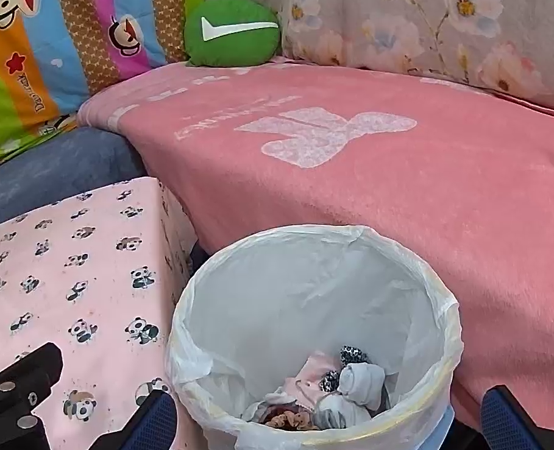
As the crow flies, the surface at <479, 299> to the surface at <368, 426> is 16.0 cm.
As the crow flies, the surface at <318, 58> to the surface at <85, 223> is 96.0 cm.
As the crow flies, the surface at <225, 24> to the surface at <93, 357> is 122.5 cm.
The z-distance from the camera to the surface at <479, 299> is 29.2 cm.
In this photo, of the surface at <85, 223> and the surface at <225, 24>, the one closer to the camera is the surface at <85, 223>.
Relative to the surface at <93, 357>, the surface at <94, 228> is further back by 19.1 cm.
